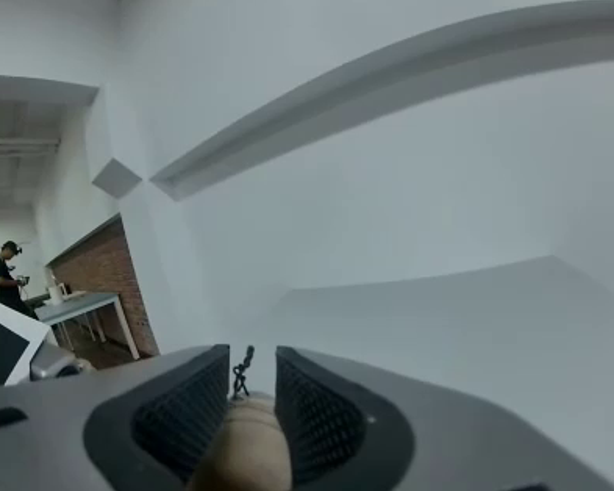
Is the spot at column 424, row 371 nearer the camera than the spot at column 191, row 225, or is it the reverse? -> spot at column 424, row 371
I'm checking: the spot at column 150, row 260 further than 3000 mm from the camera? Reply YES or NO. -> NO
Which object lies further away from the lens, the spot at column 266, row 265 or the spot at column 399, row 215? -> spot at column 266, row 265
